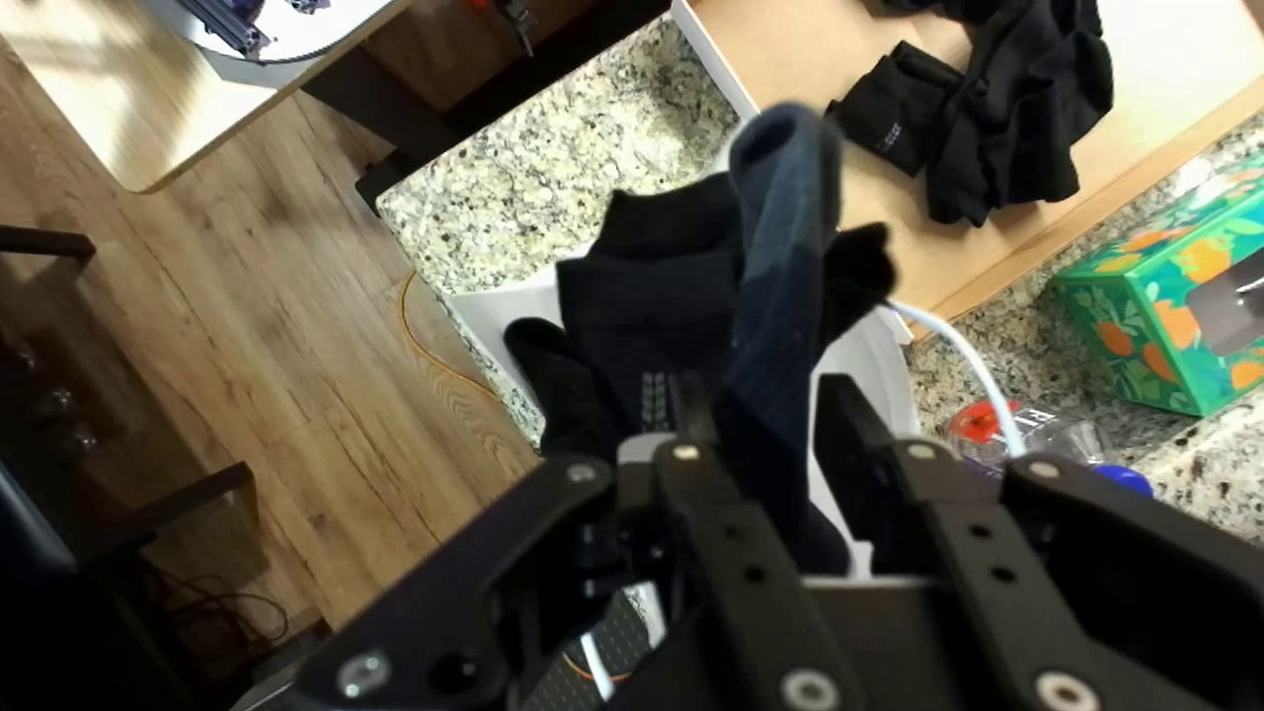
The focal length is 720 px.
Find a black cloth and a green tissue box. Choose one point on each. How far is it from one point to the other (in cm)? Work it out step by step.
Black cloth: at (985, 126), depth ≈ 55.3 cm
Green tissue box: at (1160, 294), depth ≈ 51.0 cm
Gap across the image ≈ 16.7 cm
Depth gap = 55.3 - 51.0 = 4.3 cm
Distance = √(gap across the image² + depth gap²) = √(16.7² + 4.3²) = 17.2 cm
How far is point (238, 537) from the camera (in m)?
1.493
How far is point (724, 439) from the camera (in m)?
0.160
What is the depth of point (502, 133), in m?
0.581
